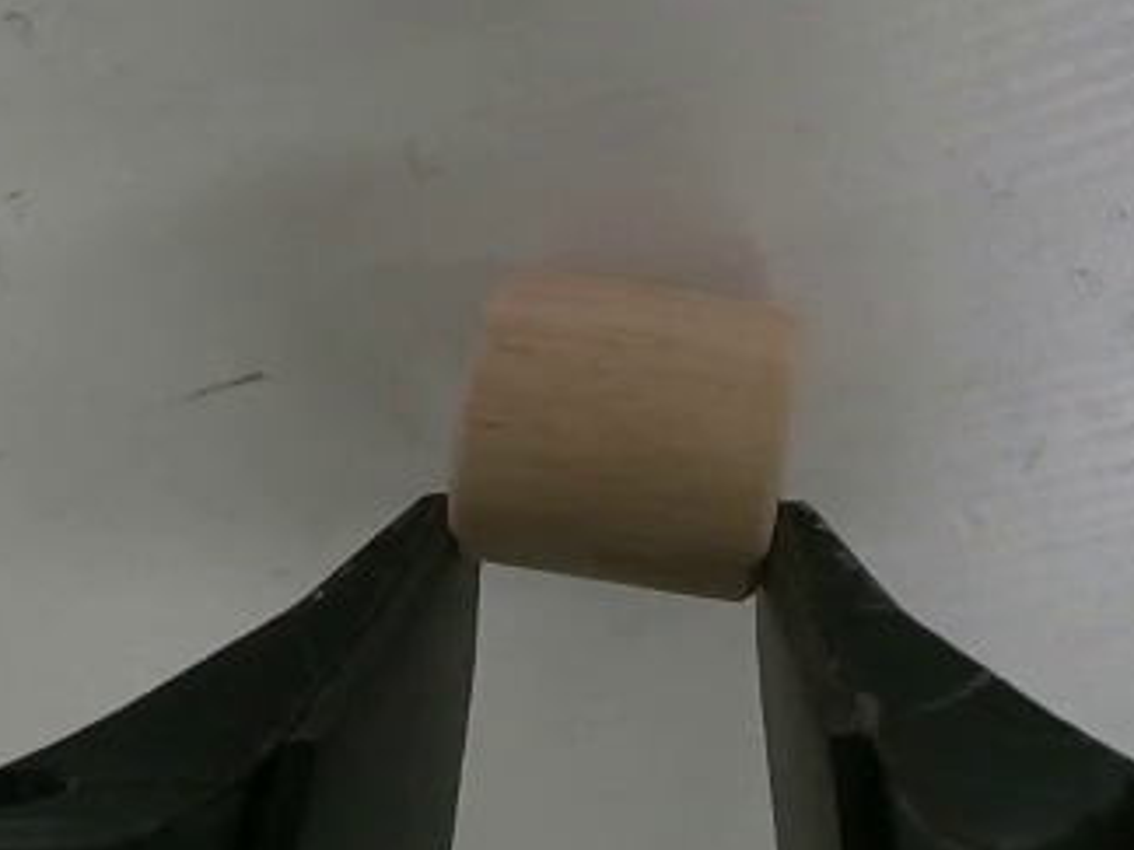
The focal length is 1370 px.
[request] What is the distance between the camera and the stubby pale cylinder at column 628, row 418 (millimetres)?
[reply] Seen from the camera, the stubby pale cylinder at column 628, row 418 lies at a depth of 120 mm.
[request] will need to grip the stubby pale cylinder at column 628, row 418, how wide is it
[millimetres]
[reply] To grasp the stubby pale cylinder at column 628, row 418, the gripper must open about 28 mm.
